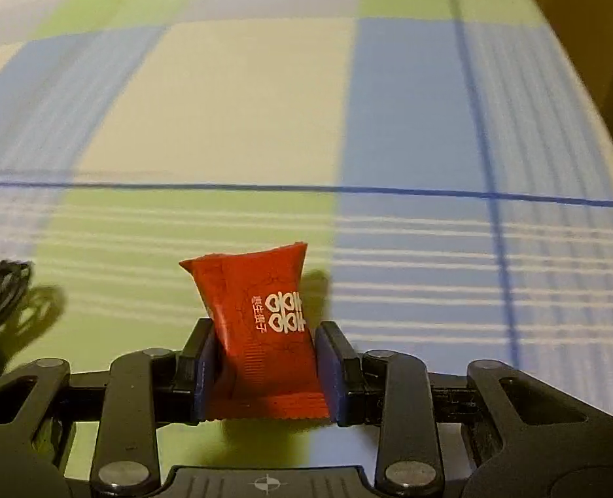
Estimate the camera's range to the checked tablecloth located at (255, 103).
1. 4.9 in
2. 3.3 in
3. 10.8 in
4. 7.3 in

3.

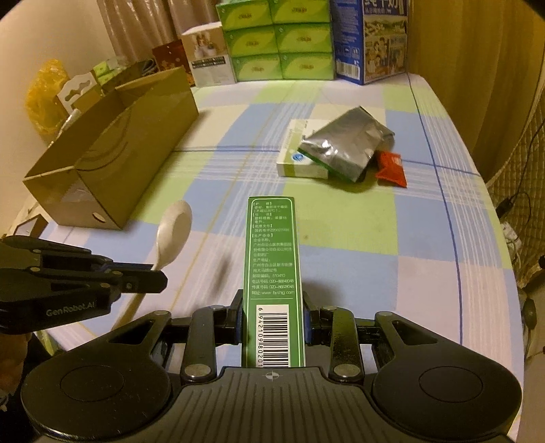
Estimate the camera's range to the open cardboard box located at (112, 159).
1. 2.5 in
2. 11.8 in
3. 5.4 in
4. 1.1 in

2.

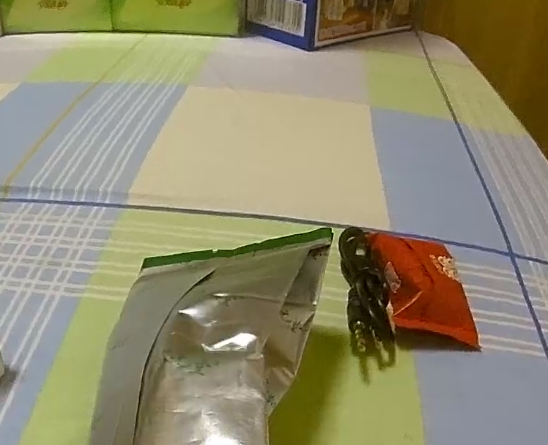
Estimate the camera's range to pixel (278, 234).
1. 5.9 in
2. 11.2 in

2.

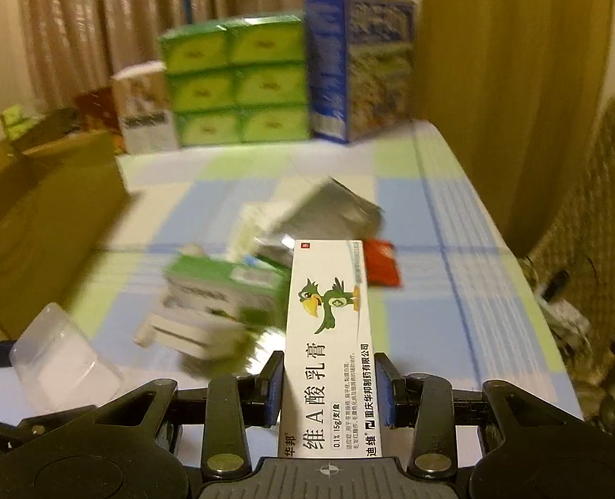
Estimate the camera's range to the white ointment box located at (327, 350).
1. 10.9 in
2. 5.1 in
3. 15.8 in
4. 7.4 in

2.

